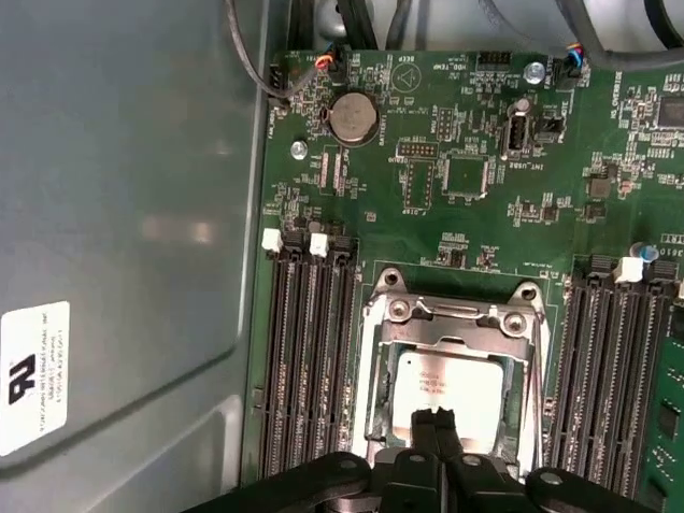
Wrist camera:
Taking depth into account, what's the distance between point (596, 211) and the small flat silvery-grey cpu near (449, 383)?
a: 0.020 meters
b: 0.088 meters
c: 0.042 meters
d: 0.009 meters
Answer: b
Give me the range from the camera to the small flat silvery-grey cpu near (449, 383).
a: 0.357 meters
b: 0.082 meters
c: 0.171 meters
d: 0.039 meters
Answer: c
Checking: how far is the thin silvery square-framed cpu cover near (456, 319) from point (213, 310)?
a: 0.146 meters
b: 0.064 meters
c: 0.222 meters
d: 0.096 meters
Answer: d
